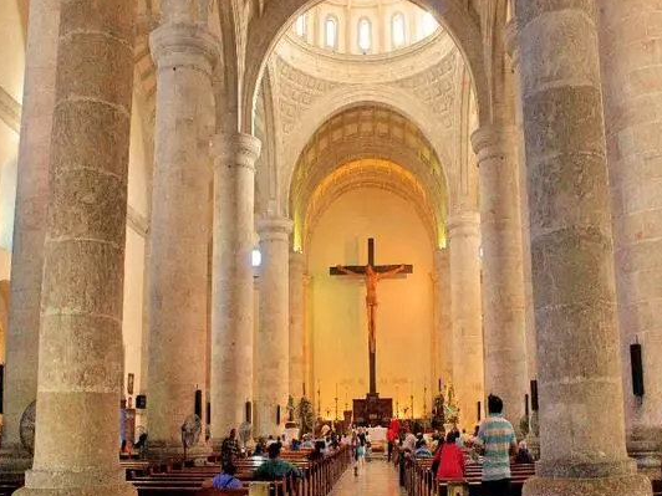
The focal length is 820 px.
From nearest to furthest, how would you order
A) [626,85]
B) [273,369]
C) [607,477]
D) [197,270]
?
[607,477] → [626,85] → [197,270] → [273,369]

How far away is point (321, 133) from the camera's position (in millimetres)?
37498

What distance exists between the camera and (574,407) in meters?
5.99

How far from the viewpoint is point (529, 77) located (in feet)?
22.4

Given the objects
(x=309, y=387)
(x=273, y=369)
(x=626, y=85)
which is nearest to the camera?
(x=626, y=85)

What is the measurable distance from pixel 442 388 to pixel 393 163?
461 inches

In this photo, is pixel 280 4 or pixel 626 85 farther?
pixel 280 4

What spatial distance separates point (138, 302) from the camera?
1144 inches

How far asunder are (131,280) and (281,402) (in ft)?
22.2

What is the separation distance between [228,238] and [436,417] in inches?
586

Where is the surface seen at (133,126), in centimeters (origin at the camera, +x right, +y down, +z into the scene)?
(-675, -418, 2821)

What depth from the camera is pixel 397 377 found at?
45.4m

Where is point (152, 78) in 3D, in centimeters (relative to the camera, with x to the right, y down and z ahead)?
(-610, -578, 2815)

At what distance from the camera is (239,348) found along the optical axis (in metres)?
20.6

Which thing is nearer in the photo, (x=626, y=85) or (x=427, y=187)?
(x=626, y=85)

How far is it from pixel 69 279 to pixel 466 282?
81.0ft

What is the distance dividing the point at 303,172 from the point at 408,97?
7007 mm

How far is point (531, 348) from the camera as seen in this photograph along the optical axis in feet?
47.1

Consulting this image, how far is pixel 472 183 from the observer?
33442 mm

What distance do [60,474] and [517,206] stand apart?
1596 cm

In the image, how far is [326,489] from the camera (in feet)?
58.2

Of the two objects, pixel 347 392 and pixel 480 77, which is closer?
pixel 480 77

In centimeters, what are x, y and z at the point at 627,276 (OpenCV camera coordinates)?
(376, 36, 1027)
